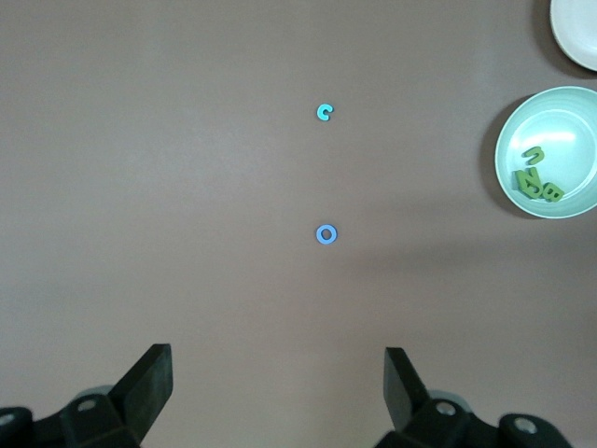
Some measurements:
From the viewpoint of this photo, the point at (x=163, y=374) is 0.143m away.
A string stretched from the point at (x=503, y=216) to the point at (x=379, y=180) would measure 0.212m.
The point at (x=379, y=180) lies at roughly 0.590m from the camera.
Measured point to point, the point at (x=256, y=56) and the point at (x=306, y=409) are 0.611m apart.
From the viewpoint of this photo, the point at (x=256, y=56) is 0.570m away.
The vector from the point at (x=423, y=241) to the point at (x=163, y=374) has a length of 0.526m.
